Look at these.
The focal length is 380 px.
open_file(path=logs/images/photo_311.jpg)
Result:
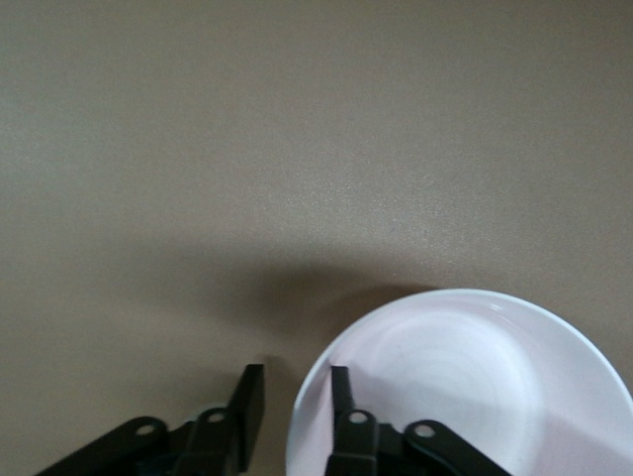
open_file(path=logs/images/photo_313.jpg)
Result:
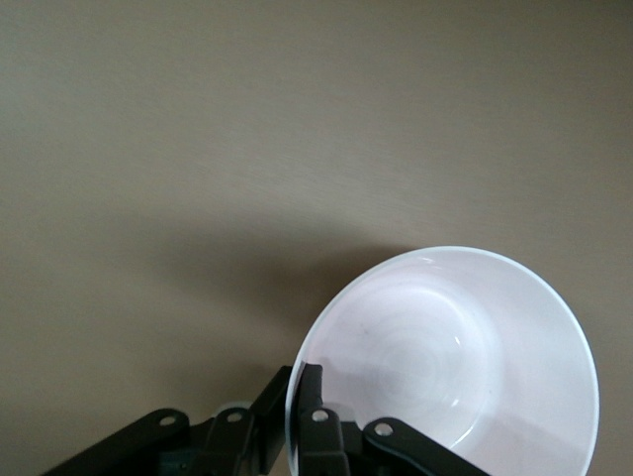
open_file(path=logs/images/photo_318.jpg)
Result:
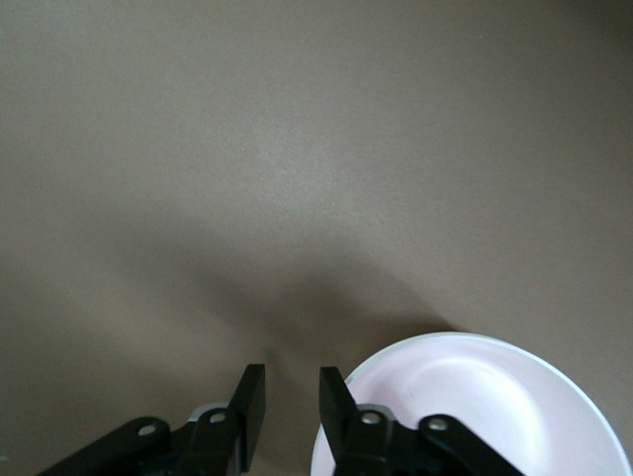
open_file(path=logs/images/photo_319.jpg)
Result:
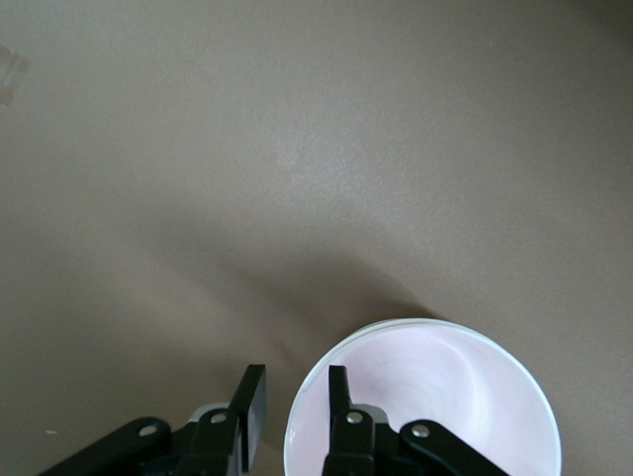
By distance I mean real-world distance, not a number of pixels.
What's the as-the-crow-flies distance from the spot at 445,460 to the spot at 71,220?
221 millimetres.
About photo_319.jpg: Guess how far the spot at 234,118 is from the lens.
206 millimetres.
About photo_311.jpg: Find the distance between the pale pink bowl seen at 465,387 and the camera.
160 millimetres.
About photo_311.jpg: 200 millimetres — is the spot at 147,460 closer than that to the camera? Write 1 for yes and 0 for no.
1
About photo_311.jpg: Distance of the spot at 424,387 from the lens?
162 millimetres.
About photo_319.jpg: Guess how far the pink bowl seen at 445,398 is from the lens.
205 millimetres.
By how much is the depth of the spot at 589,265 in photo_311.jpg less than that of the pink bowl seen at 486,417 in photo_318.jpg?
28 millimetres.
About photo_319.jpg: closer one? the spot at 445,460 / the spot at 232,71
The spot at 445,460.
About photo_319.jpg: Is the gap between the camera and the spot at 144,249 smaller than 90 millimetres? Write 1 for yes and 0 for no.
0
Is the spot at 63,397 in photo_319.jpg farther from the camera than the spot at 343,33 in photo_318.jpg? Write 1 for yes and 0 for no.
1
